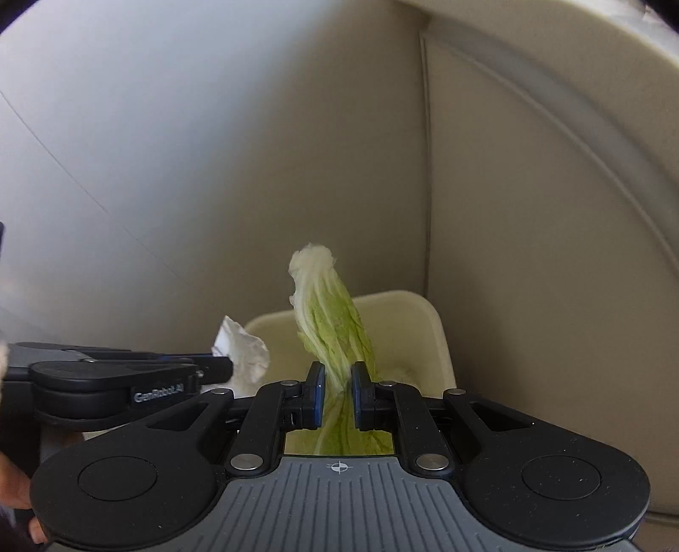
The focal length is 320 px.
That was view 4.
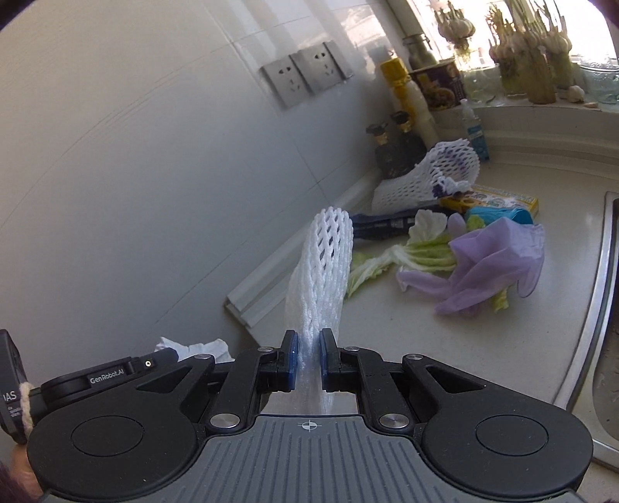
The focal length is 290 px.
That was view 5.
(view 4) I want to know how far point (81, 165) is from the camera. About 20.2 centimetres.
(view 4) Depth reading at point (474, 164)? About 21.6 centimetres.
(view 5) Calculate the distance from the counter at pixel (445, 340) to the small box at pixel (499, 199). About 22.7 centimetres.
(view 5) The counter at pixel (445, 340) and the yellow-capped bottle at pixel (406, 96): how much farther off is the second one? About 17.1 centimetres.
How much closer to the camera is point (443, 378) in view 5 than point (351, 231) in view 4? 30.7 centimetres.
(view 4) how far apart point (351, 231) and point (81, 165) About 31.0 centimetres.
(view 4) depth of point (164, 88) About 18.3 centimetres.
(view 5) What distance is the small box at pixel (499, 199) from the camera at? About 34.6 centimetres.
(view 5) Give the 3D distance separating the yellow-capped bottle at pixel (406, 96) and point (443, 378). About 53.2 centimetres.
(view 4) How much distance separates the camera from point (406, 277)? About 47.4 centimetres.
